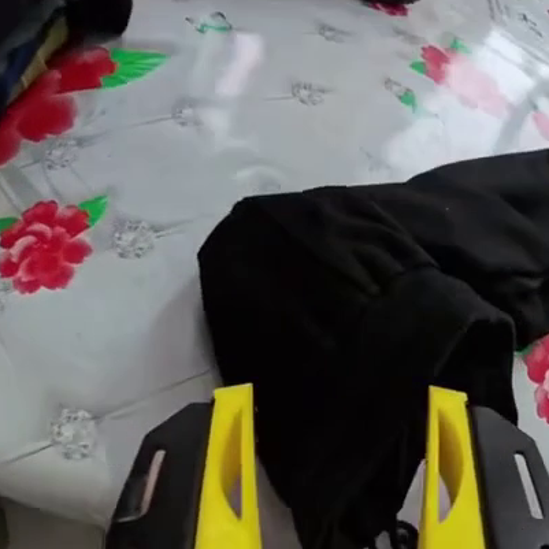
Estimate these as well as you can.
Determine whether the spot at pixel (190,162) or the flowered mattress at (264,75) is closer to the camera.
The spot at pixel (190,162).
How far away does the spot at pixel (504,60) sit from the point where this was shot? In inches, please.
Around 28.0 in.
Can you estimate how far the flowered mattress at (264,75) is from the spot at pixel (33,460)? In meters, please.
Around 0.508 m.
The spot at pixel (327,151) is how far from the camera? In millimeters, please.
Around 467 mm.
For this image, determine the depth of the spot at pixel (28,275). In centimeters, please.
Around 34.1 cm.
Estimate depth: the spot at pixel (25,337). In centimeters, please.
Around 31.4 cm.
